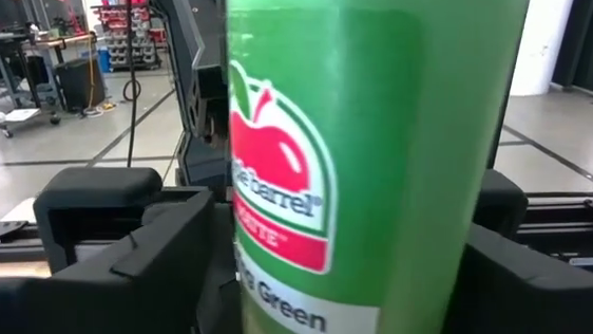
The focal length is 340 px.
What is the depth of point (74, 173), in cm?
12.4
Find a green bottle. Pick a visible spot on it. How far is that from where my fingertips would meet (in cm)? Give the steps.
Where the fingertips would meet: at (306, 208), depth ~ 11.0 cm
Green bottle: at (375, 37), depth ~ 4.6 cm
Forward = object depth - fingertip depth = 4.6 - 11.0 = -6.4 cm
Right of the fingertips ~ 0.3 cm
Down from the fingertips ~ -3.4 cm
Distance = sqrt(forward**2 + right**2 + down**2) = sqrt((-6.4)**2 + 0.3**2 + (-3.4)**2) = 7.3 cm
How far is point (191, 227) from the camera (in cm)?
8.5
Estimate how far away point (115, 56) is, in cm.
513.3
